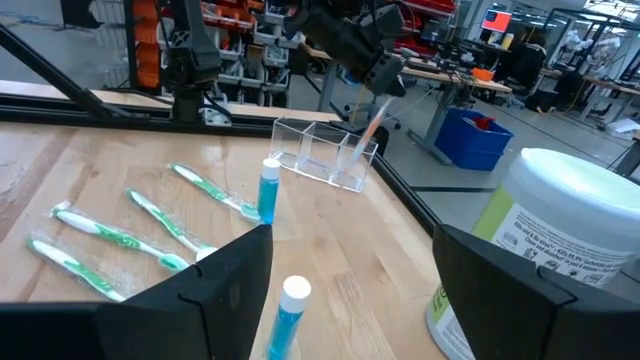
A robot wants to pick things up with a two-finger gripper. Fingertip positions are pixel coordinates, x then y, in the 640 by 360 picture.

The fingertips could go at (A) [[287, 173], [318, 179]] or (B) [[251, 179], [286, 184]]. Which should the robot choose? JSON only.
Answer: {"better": "B", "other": "misses"}

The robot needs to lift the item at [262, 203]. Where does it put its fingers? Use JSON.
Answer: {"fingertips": [[248, 175], [291, 193]]}

